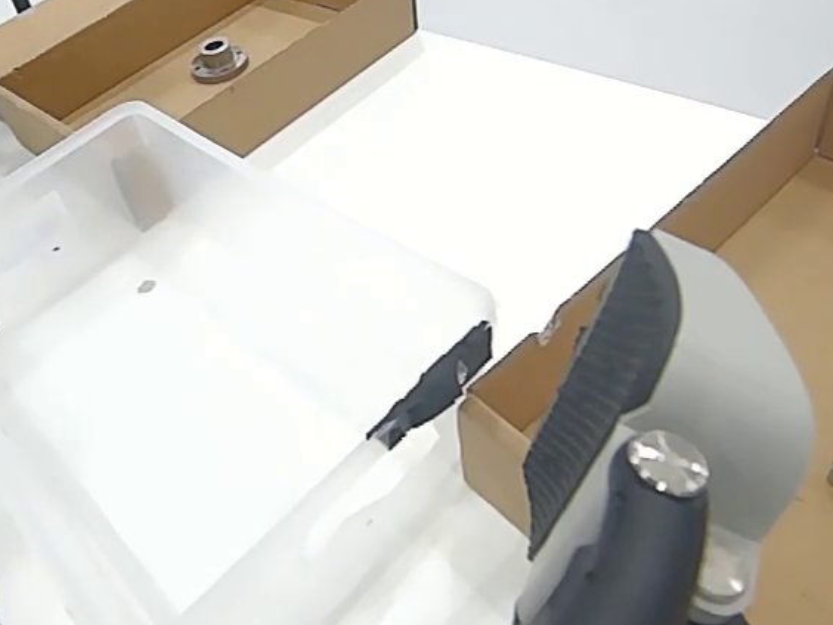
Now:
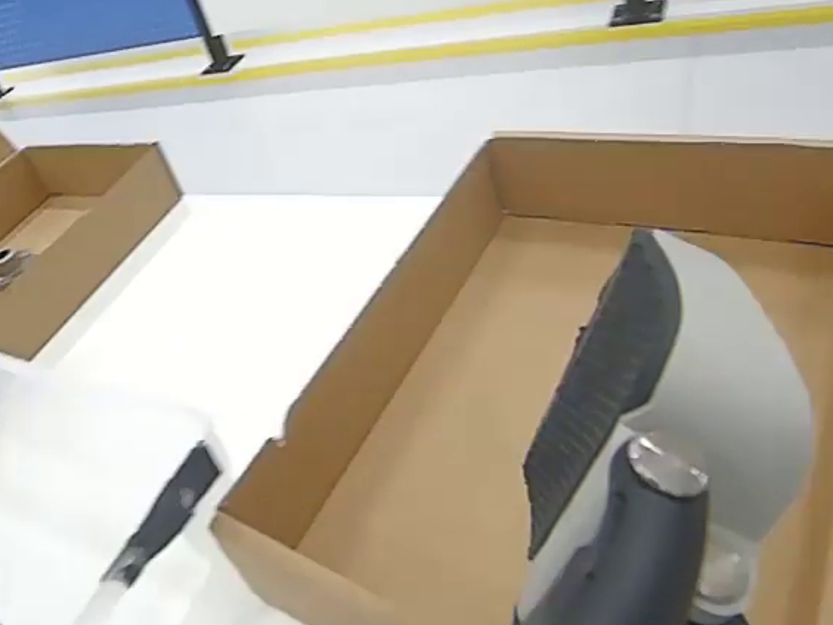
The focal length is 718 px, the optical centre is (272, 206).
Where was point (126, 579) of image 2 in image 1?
[388, 442]
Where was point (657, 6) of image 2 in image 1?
out of view
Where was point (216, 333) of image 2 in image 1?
[439, 186]
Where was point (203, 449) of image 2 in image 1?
[485, 329]
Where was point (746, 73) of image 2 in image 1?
out of view
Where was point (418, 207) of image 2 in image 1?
[691, 114]
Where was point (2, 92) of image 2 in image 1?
out of view
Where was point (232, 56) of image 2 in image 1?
out of view
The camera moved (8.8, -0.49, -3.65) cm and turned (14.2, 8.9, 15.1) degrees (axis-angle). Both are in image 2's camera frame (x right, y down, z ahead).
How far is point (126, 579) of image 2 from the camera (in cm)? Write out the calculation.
Match in image 1: (388, 442)
Lens distortion: small
With the camera's turn undone = (388, 442) rotated by (-14.2, -8.9, -15.1) degrees = (371, 623)
Disparity in x = 371 - 126 = 245 px
Pixels from centre = 371 - 272 = 99 px
Depth = (focal length * move right - pixels from centre * move ahead) / disparity = (718 * 8.8 - 99 * (-3.65)) / 245 = (6318.4 - (-361.35)) / 245 = 6679.75 / 245 = 27.3 cm
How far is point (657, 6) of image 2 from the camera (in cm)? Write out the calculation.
Match in image 1: out of view, so can't triangulate
Depth ~ 189.9 cm
